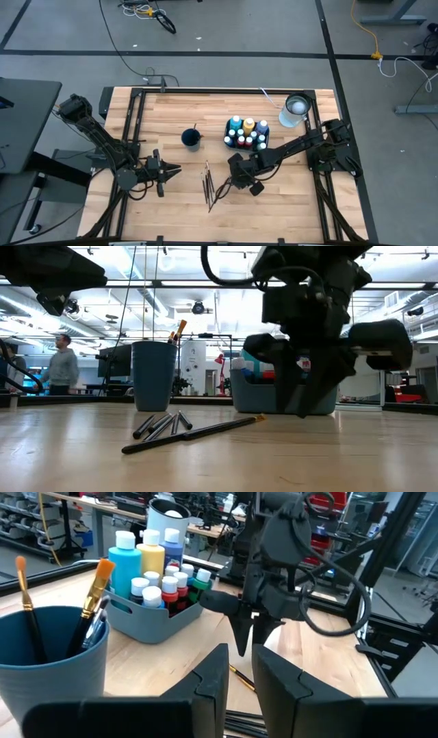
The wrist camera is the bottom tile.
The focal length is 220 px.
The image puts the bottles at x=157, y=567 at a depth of four hundred five millimetres.
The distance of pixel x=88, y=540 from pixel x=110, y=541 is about three hundred twenty-three millimetres.
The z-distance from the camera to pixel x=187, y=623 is four hundred forty-six millimetres.
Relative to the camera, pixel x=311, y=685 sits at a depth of sixty-four millimetres.
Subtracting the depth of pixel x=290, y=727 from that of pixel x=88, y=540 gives two thousand nine hundred fifty-three millimetres.
